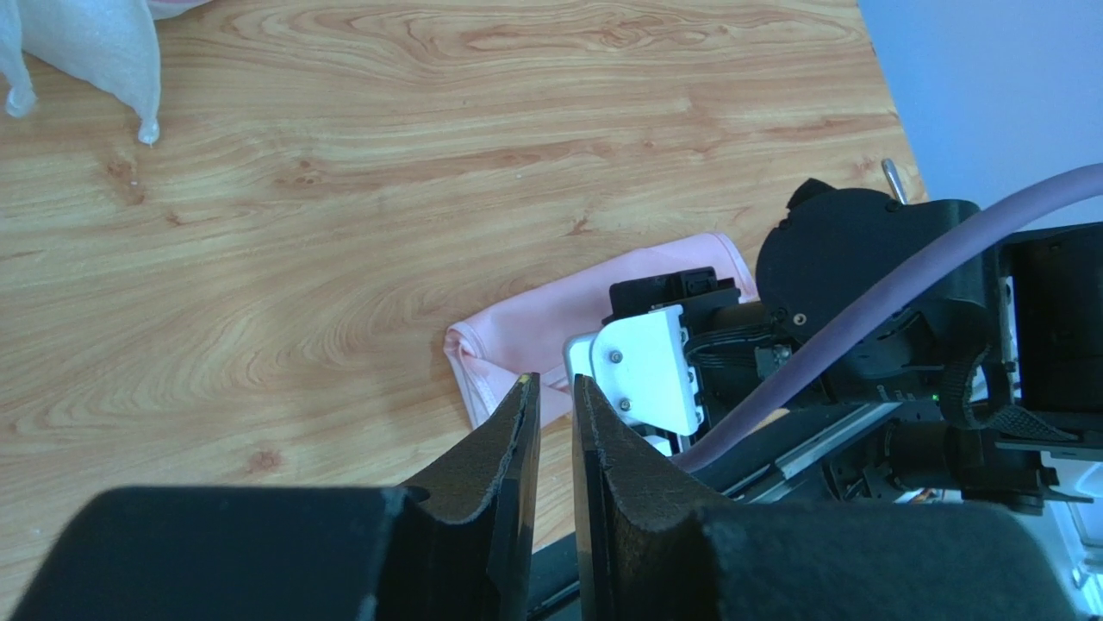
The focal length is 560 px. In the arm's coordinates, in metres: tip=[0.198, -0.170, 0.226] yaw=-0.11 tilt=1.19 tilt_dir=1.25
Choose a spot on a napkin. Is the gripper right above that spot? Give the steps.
Napkin: pixel (531, 330)
Where the gripper would land: (393, 428)
Offset right in the picture ~ 0.084 m
Offset up in the picture ~ 0.068 m
Picture right, in the arm's axes = (cos(yaw), sin(yaw)) = (cos(-0.11), sin(-0.11)) = (0.994, -0.110)
Picture up, in the arm's axes = (-sin(yaw), cos(yaw)) = (0.110, 0.994)
Move = offset right * picture right + offset up * picture up = 0.084 * (0.994, -0.110) + 0.068 * (0.110, 0.994) = (0.091, 0.058) m
New position = tip + move = (0.198, -0.170) + (0.091, 0.058) = (0.289, -0.112) m
Distance to move = sqrt(0.091**2 + 0.058**2) = 0.108 m
Lined up (within 0.02 m)? 0.108 >= 0.02, so no
